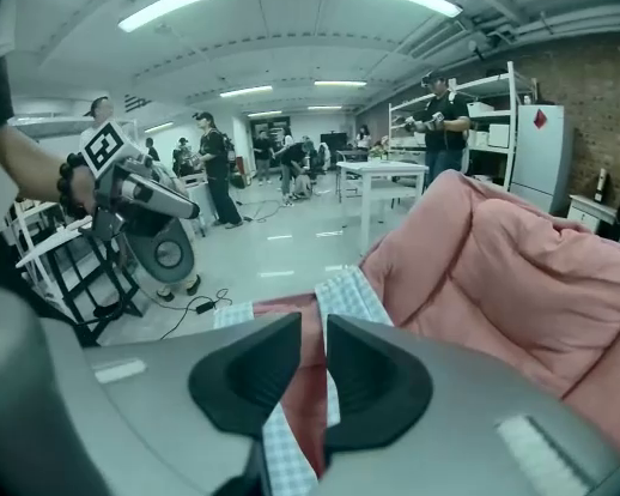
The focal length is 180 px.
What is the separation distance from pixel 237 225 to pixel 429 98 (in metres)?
3.683

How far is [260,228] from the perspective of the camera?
94.08 inches

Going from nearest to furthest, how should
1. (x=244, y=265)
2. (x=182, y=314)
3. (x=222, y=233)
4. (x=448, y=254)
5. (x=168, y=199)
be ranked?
(x=168, y=199), (x=448, y=254), (x=182, y=314), (x=244, y=265), (x=222, y=233)

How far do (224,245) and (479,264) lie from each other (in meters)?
2.228

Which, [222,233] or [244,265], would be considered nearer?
[244,265]

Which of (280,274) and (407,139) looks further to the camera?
(407,139)

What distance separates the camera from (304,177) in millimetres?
3328

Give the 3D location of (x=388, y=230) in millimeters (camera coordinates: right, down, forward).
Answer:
(902, -189, 1955)

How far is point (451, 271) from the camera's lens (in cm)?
32.6

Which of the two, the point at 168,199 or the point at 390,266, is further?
the point at 390,266

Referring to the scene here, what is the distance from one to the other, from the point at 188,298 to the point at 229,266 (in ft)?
1.565

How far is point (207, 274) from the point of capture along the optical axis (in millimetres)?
1560

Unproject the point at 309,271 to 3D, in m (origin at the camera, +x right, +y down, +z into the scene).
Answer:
(-0.005, 0.195, 1.499)

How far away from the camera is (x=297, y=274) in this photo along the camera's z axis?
1475mm

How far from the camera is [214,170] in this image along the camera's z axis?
2.165 m

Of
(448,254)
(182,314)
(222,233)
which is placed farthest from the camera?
(222,233)

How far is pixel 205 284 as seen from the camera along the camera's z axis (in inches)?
56.91

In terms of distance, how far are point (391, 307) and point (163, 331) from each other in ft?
4.687

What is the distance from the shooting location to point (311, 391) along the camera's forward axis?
373 mm

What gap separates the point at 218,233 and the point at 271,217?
80.3cm

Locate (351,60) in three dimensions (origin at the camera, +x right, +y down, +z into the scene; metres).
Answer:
(0.790, -3.708, 2.420)

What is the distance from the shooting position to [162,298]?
1.290 meters

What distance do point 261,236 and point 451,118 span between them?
2399mm
